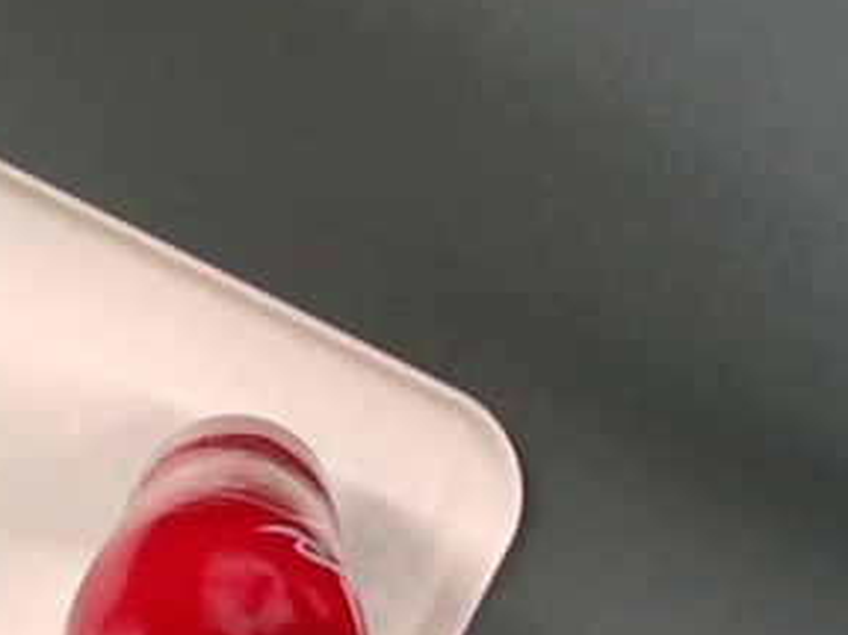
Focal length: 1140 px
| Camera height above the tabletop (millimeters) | 346 |
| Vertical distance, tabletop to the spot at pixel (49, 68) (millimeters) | 0 |
